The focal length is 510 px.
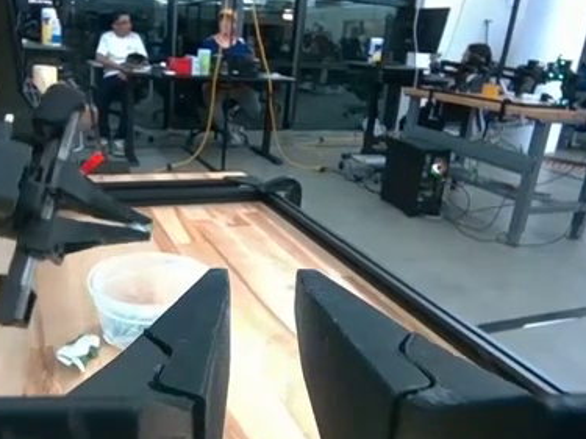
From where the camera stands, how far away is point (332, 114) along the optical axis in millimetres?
4952

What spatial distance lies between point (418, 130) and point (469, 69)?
502 millimetres

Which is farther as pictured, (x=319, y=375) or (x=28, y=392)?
(x=28, y=392)

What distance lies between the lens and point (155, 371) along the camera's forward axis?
0.064 metres

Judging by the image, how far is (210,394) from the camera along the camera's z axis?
7.0cm

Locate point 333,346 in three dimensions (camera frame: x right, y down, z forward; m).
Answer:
(0.006, 0.020, 0.081)

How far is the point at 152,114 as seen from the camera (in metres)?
3.796

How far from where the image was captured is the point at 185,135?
3.908m

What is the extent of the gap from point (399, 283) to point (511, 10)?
428.8 cm

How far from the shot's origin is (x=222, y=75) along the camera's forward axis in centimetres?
348.8

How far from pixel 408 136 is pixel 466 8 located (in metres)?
1.440

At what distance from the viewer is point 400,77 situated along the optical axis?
370.8 cm

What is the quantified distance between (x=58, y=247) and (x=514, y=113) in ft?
9.430

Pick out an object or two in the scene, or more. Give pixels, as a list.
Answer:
- small tub (138, 294)

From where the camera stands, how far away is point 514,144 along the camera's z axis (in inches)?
133.05

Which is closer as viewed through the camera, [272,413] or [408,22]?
[272,413]

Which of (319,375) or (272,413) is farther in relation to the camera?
(272,413)

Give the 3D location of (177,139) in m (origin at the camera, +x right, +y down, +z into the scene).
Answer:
(-0.911, -0.625, 3.924)
